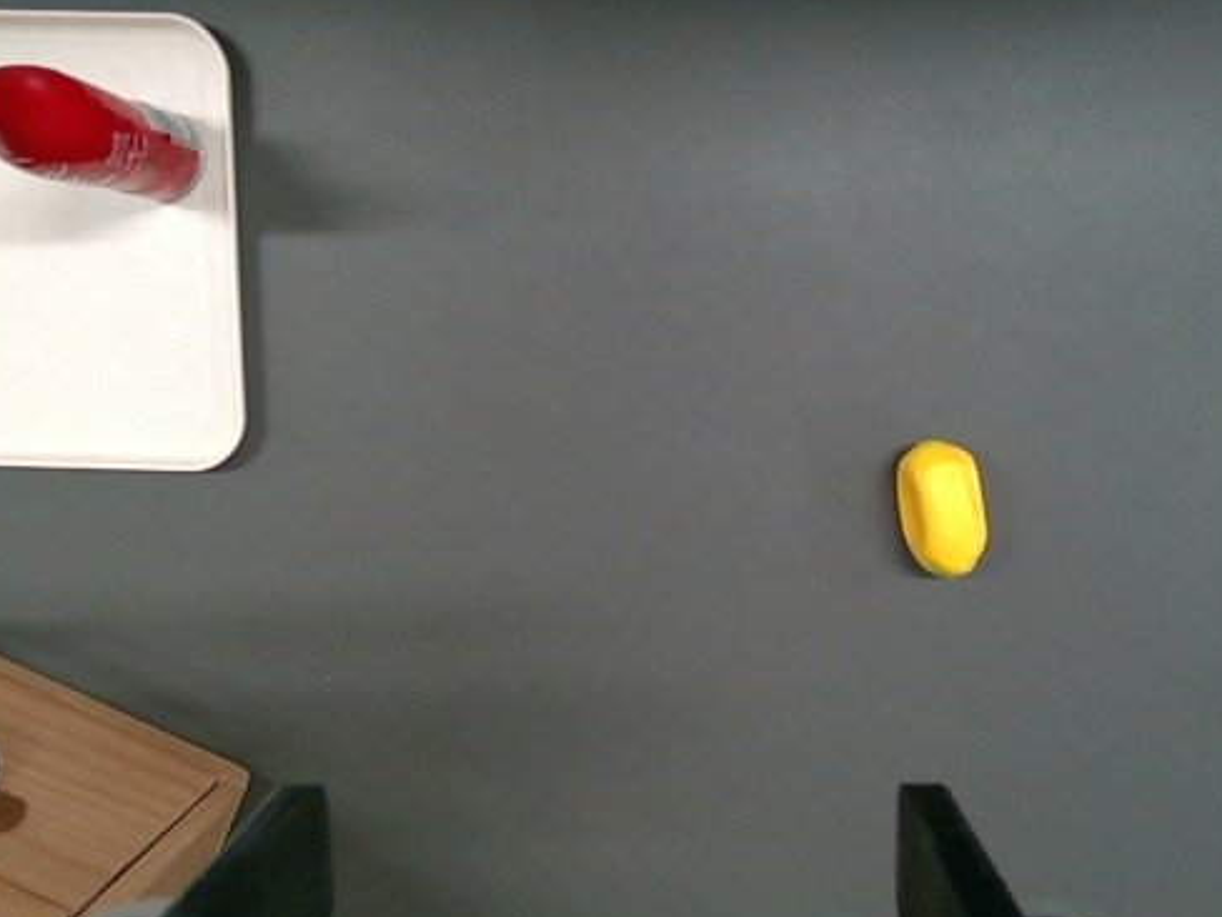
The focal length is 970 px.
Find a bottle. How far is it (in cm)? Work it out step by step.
Pixel: (41, 119)
Edges: (25, 168), (56, 73)
Size in the image = sqrt((56 - 25)^2 + (168 - 73)^2) = 100 px
True size: about 4.7 cm
Depth = focal length * true size / size in the image = 970 * 4.7 / 100 = 45.6 cm
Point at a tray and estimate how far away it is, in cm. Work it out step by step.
Pixel: (41, 321)
Edges: (47, 13), (47, 464)
Size in the image = 464 - 13 = 451 px
True size: about 26.9 cm
Depth = focal length * true size / size in the image = 970 * 26.9 / 451 = 57.9 cm
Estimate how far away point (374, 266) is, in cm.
58.1
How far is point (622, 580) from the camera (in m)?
0.61
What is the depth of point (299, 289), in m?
0.58
